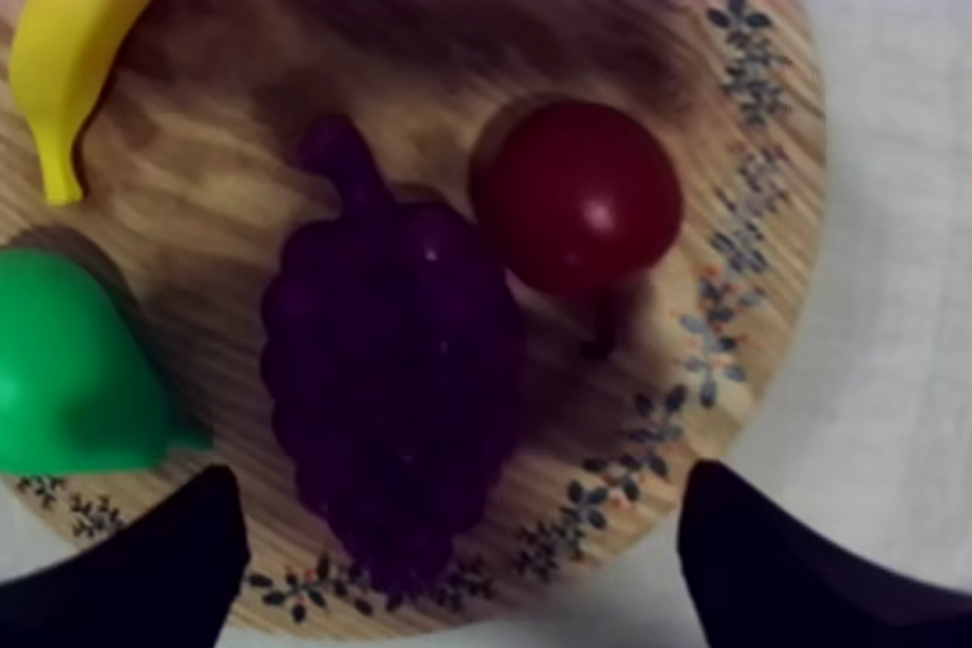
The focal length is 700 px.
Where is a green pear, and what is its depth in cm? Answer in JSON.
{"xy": [34, 364], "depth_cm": 14.5}
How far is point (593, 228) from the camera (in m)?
0.147
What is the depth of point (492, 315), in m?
0.155
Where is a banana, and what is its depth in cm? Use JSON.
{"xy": [66, 73], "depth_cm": 14.9}
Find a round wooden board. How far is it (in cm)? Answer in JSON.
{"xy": [764, 234], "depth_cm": 18.1}
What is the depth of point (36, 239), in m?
0.185
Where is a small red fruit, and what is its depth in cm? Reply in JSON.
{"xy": [579, 194], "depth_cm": 14.4}
